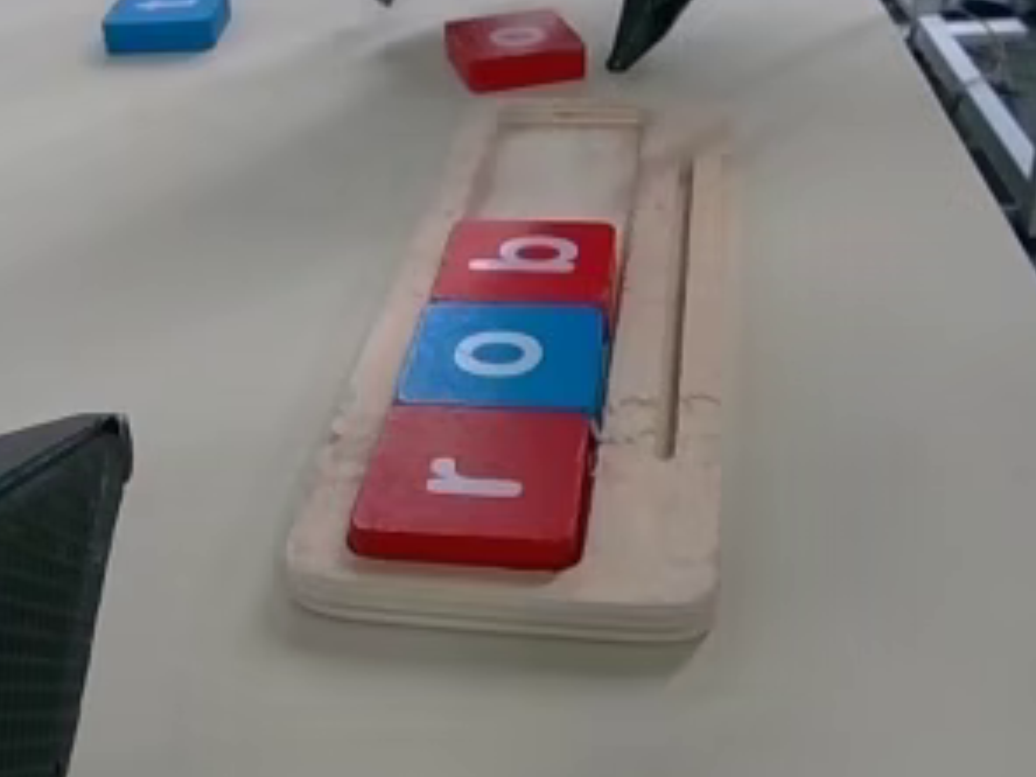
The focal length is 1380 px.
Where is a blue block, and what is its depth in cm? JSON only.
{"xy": [533, 358], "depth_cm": 21.6}
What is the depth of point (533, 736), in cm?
16.8
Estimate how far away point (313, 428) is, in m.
0.224
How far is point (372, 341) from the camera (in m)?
0.232
